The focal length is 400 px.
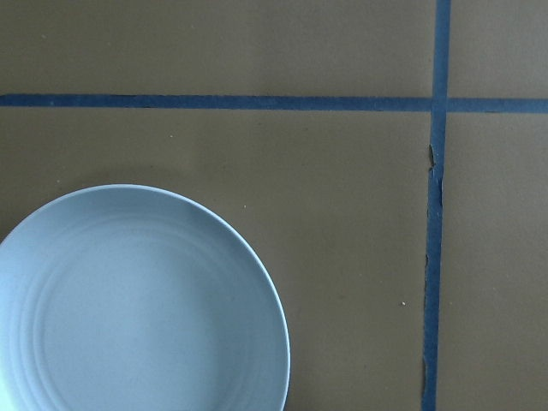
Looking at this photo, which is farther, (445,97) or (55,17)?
(55,17)

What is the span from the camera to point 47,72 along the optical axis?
29.9 cm

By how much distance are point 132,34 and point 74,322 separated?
0.216 metres

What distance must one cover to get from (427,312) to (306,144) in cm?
14.6

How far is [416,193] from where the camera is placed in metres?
0.277

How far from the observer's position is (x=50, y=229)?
0.905 ft

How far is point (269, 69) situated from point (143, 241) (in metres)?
0.154

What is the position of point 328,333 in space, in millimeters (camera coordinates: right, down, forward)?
(38, 93, 284)

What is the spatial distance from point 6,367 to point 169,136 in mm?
198

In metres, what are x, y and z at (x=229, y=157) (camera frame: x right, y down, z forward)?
(-0.033, -0.034, 0.288)

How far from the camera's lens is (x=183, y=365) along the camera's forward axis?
0.941 feet

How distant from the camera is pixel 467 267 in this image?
275mm

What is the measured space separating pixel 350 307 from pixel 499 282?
0.104 meters

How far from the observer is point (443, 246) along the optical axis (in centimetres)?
27.6

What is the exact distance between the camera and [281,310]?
0.258m

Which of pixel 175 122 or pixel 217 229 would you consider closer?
pixel 217 229

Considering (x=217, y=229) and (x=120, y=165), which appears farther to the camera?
(x=120, y=165)

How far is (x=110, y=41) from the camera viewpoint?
0.969 feet

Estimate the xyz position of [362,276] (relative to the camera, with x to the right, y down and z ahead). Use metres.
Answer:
(0.062, 0.051, 0.281)

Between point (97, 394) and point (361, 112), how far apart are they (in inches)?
11.02

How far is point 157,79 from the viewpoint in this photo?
0.292 m
